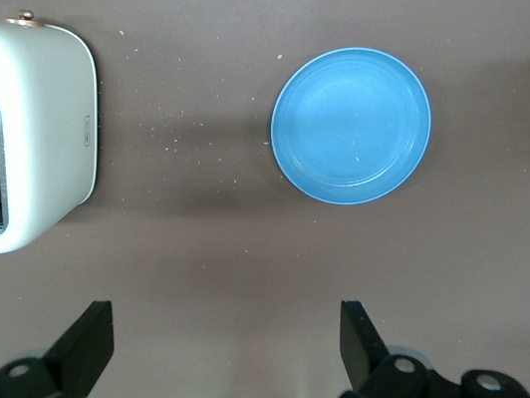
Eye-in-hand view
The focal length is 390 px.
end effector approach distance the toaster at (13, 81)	180 millimeters
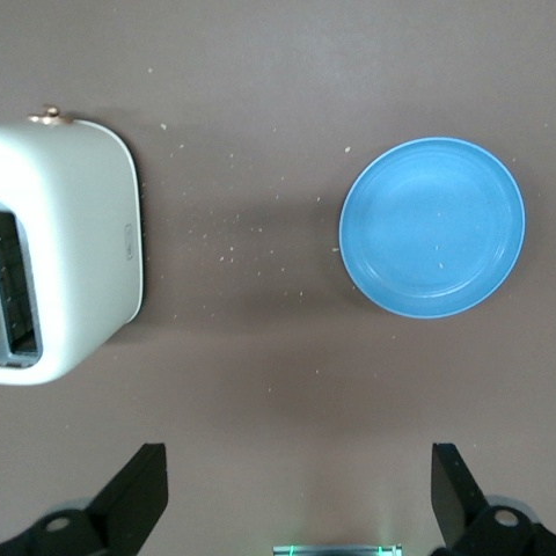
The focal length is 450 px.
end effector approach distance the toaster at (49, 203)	192 millimeters
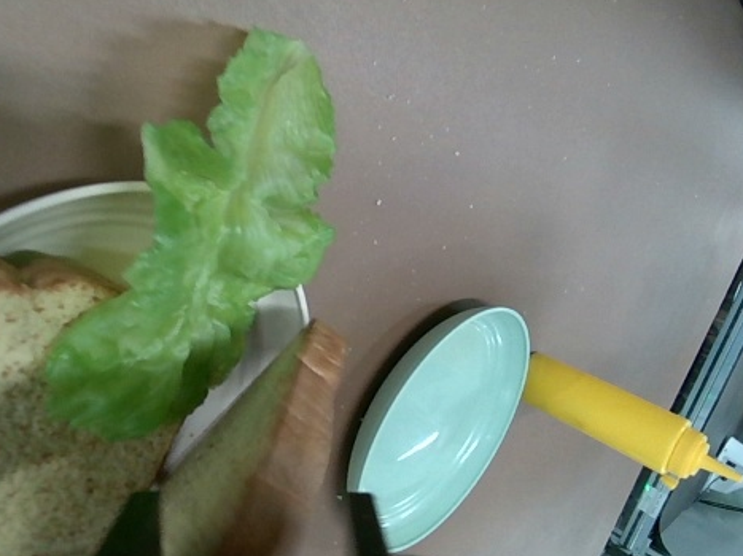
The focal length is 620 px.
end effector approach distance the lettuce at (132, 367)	54 millimeters
